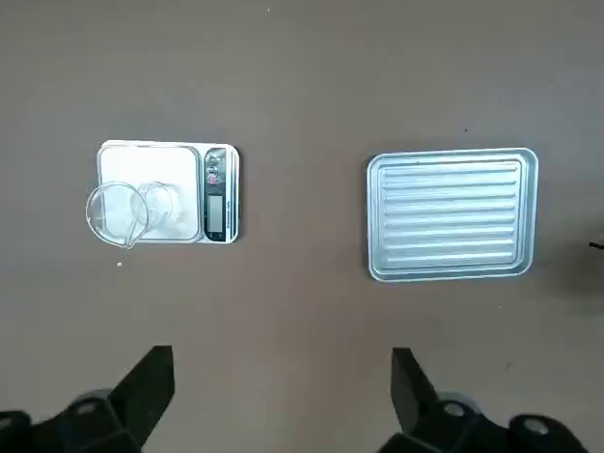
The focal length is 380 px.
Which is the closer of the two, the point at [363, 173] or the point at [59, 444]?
point at [59, 444]
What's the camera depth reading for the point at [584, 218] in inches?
22.8
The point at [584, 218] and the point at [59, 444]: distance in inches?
27.7
